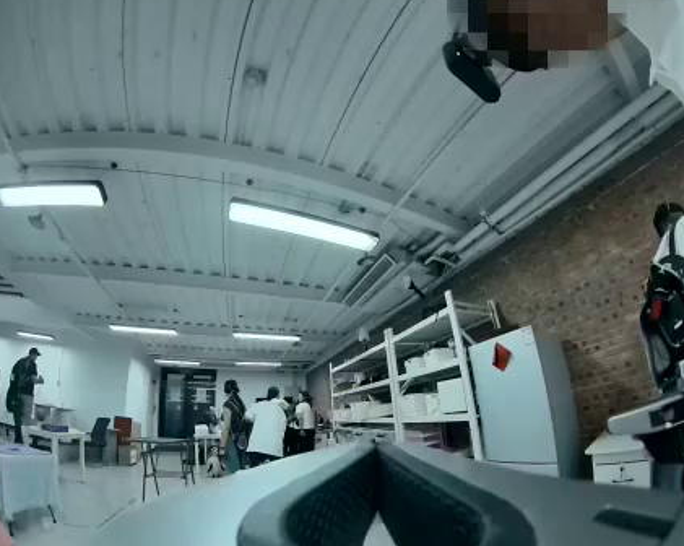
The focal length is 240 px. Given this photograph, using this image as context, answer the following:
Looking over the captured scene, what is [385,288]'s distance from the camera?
3051mm

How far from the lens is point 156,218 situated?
221.8cm

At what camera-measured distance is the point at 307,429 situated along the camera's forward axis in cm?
384.6

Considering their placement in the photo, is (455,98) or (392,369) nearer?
(455,98)

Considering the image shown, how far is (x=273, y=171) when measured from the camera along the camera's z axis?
171.6cm

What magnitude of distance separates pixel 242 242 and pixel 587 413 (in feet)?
11.58

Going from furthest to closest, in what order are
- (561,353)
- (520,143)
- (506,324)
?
(506,324) > (520,143) > (561,353)

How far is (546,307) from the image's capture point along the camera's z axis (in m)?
1.61

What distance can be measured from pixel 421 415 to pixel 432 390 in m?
0.67

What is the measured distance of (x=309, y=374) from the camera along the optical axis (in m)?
5.95

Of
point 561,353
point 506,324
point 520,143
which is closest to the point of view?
point 561,353

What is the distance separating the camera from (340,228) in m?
1.98

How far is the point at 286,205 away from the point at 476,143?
168.9 centimetres

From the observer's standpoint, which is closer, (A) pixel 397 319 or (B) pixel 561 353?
(B) pixel 561 353

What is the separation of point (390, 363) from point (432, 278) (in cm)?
112.7

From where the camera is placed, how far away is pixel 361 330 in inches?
132.39

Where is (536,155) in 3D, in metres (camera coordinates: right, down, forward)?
(1.627, -1.101, 1.692)

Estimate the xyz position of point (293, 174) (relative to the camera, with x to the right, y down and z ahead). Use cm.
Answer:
(-35.3, -70.9, 175.3)

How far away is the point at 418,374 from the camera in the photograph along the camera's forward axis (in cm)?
206.5

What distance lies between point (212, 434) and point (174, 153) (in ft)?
14.82

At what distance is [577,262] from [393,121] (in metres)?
1.75

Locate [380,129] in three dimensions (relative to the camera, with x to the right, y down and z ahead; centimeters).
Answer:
(25.7, -104.6, 167.8)

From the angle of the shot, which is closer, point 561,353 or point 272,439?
point 561,353
